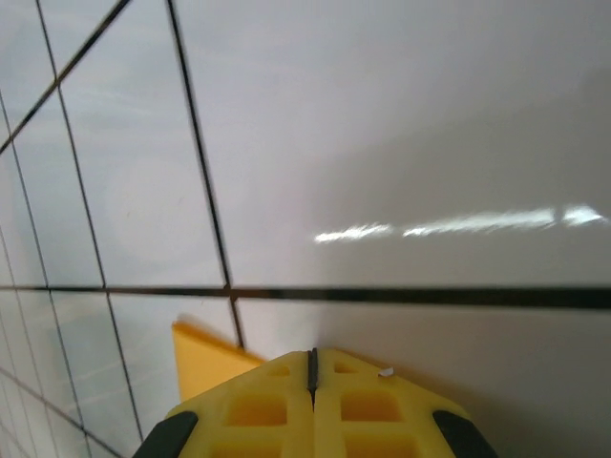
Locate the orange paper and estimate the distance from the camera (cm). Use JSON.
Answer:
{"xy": [205, 360], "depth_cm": 12.9}

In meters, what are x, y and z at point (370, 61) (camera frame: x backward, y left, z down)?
(-0.072, -0.013, -0.033)

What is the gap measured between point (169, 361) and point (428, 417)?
0.391 ft

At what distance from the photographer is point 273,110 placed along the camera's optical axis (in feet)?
0.297

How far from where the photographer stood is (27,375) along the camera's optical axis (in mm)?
347

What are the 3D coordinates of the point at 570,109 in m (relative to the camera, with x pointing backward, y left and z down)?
(-0.054, -0.038, -0.018)

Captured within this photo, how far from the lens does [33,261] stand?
259 mm

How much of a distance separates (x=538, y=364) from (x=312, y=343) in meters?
0.051

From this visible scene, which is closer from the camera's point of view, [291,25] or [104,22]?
[291,25]

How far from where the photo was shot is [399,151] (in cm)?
7.2

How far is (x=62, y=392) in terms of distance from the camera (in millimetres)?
274

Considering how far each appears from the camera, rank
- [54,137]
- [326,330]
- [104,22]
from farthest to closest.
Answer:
1. [54,137]
2. [104,22]
3. [326,330]

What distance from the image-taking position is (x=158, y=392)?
0.164 m

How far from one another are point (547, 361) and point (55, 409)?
14.06 inches

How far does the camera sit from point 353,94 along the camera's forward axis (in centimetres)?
7.6

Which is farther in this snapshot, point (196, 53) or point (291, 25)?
point (196, 53)

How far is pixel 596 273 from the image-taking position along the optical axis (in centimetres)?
5.6

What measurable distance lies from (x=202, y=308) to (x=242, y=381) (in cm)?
5.8
